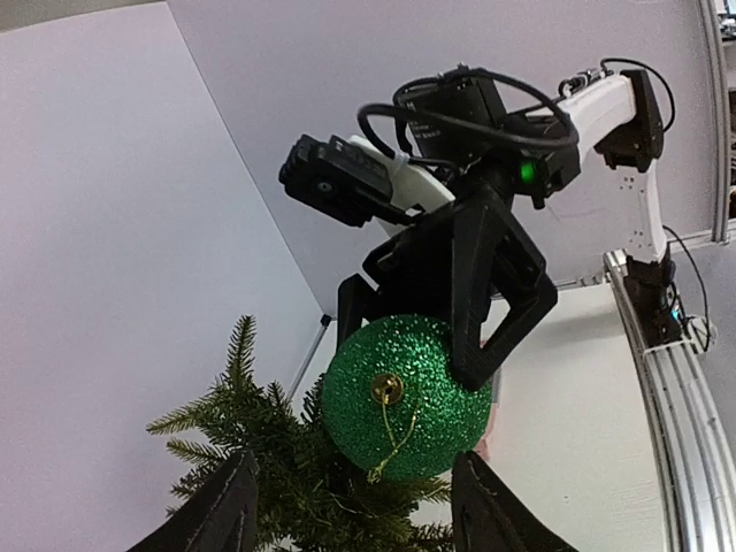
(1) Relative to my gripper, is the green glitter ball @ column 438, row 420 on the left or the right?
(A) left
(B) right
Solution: (B) right
